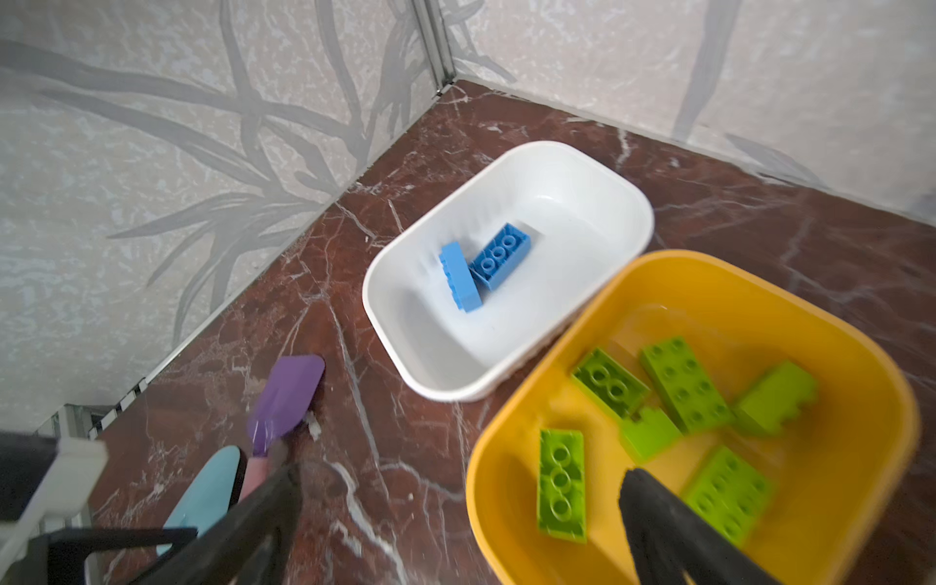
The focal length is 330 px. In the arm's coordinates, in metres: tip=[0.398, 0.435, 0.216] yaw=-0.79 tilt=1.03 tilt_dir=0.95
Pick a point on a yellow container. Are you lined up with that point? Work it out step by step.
Yellow container: at (836, 459)
Spot straight below the gripper: (521, 496)
Offset right in the image ~ 0.189 m
Offset up in the image ~ 0.015 m
Image right, in the arm's axes = (cos(yaw), sin(yaw)) = (cos(-0.79), sin(-0.79)) = (0.704, -0.710)
Image up, in the arm's axes = (-sin(yaw), cos(yaw)) = (0.710, 0.704)
Move = offset right * image right + offset up * image up = 0.189 * (0.704, -0.710) + 0.015 * (0.710, 0.704) = (0.144, -0.124) m
Goal = tip + move = (0.398, 0.435) + (0.144, -0.124) = (0.542, 0.311) m
Length of the move = sqrt(0.144**2 + (-0.124)**2) = 0.190 m
Lined up (within 0.02 m)? 0.190 >= 0.02, so no
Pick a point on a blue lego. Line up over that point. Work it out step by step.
Blue lego: at (505, 252)
Spot straight below the gripper: (521, 496)
Offset right in the image ~ 0.008 m (as if seen from straight overhead; perspective puts the point's pixel left of the landing spot)
Offset up in the image ~ 0.204 m
Image right, in the arm's axes = (cos(yaw), sin(yaw)) = (cos(-0.79), sin(-0.79)) = (0.704, -0.710)
Image up, in the arm's axes = (-sin(yaw), cos(yaw)) = (0.710, 0.704)
Move = offset right * image right + offset up * image up = 0.008 * (0.704, -0.710) + 0.204 * (0.710, 0.704) = (0.150, 0.138) m
Goal = tip + move = (0.398, 0.435) + (0.150, 0.138) = (0.548, 0.573) m
Length of the move = sqrt(0.150**2 + 0.138**2) = 0.204 m
Already lined up (within 0.02 m)? 0.204 >= 0.02, so no
